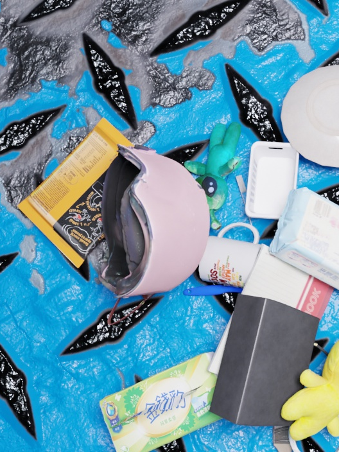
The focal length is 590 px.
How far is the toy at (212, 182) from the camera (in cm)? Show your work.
Opposite edges: (240, 125), (210, 224)
True size ≈ 17.4 cm
Size in pixels = √((240 − 210)² + (224 − 125)²) = 103 px
Distance from the camera = focal length × true size / size in pixels = 590 × 17.4 / 103 = 99.7 cm
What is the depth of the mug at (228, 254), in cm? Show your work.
Opposite edges: (240, 222), (219, 284)
True size ≈ 10.7 cm
Size in pixels = √((240 − 219)² + (284 − 222)²) = 65 px
Distance from the camera = focal length × true size / size in pixels = 590 × 10.7 / 65 = 97.1 cm
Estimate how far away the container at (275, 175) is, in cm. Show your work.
Opposite edges: (276, 142), (268, 219)
True size ≈ 13.0 cm
Size in pixels = √((276 − 268)² + (219 − 142)²) = 77 px
Distance from the camera = focal length × true size / size in pixels = 590 × 13.0 / 77 = 99.6 cm
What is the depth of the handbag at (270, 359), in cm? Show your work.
Opposite edges: (277, 301), (246, 425)
True size ≈ 19.4 cm
Size in pixels = √((277 − 246)² + (425 − 301)²) = 128 px
Distance from the camera = focal length × true size / size in pixels = 590 × 19.4 / 128 = 89.4 cm
